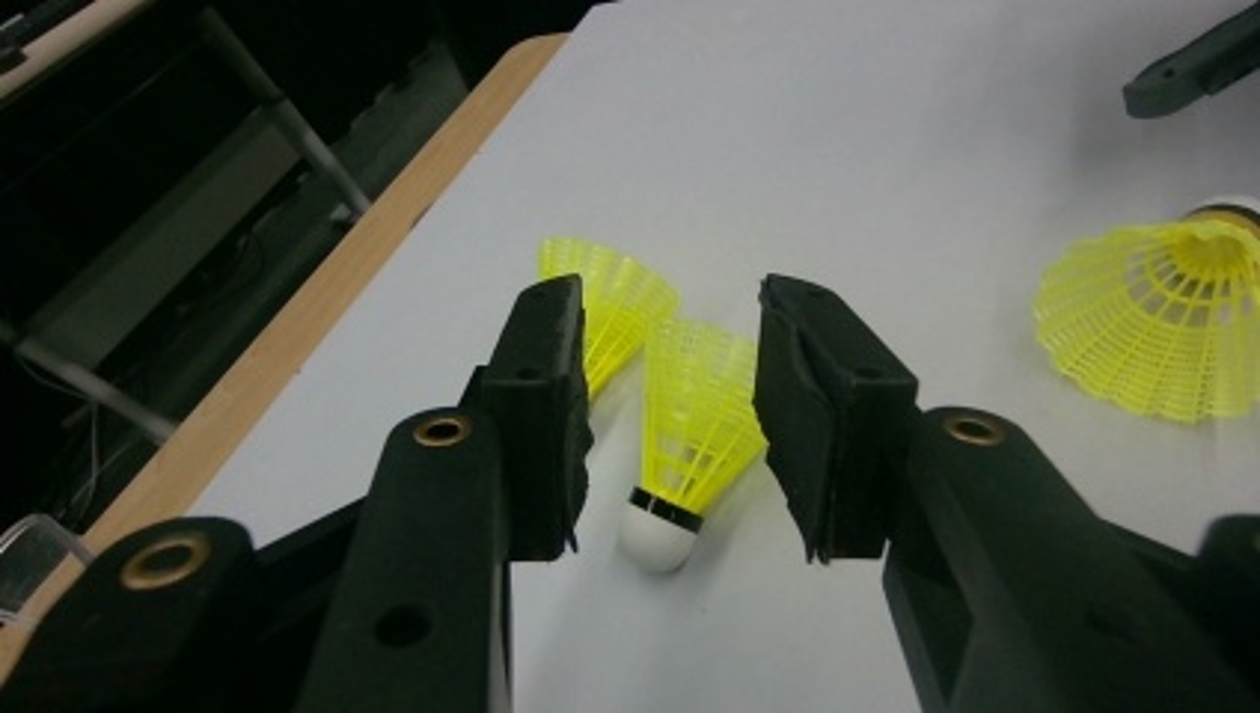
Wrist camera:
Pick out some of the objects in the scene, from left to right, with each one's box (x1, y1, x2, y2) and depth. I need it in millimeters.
- yellow shuttlecock: [538, 238, 681, 398]; 258 mm
- yellow shuttlecock: [621, 318, 767, 570]; 211 mm
- yellow shuttlecock: [1034, 205, 1260, 422]; 213 mm

